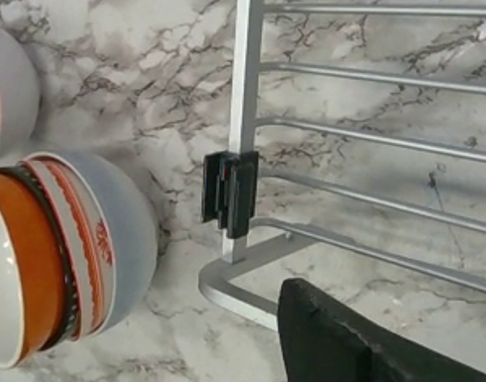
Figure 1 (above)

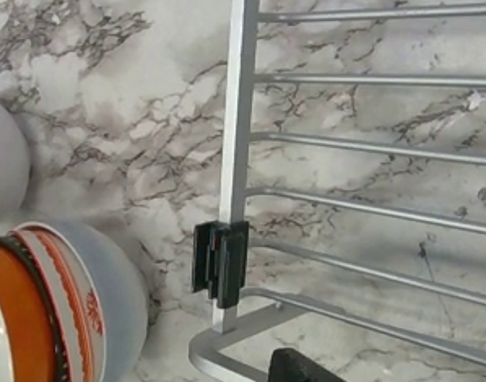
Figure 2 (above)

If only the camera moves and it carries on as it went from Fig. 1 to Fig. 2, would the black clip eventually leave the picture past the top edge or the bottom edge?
the bottom edge

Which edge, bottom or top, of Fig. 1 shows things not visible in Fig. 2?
bottom

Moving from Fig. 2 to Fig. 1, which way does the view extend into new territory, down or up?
down

